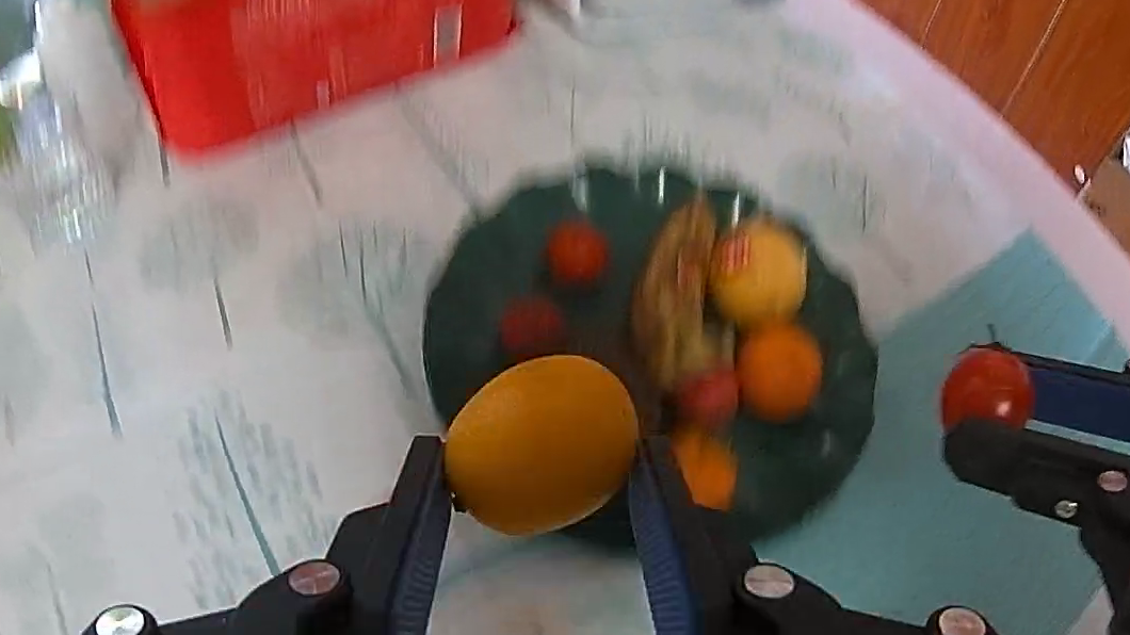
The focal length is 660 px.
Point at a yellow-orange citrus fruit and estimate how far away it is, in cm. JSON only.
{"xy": [543, 446], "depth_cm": 10.8}
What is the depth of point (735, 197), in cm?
38.6
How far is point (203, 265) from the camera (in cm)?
36.8
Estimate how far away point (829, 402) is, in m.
0.31
